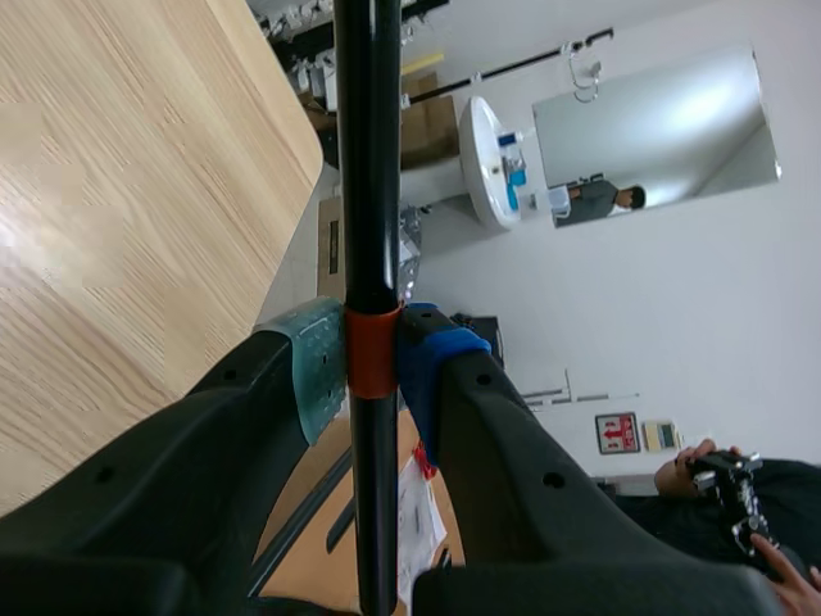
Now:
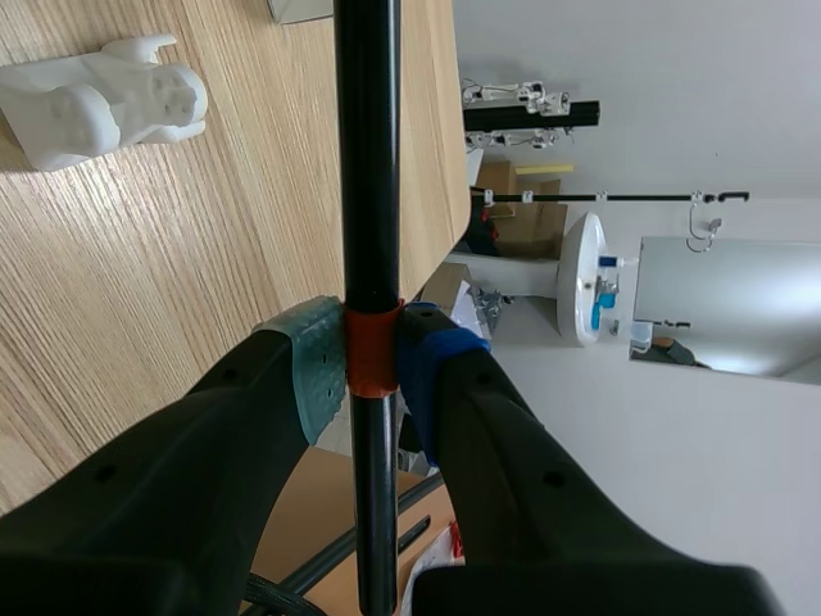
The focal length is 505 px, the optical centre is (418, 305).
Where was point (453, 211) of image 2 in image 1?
[299, 154]
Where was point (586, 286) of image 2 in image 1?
[494, 171]
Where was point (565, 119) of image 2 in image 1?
[414, 8]
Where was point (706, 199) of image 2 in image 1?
[575, 48]
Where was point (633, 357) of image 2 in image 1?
[558, 224]
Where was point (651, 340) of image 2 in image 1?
[569, 202]
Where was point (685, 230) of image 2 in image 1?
[570, 84]
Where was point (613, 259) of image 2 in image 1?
[511, 136]
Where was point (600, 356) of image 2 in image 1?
[528, 233]
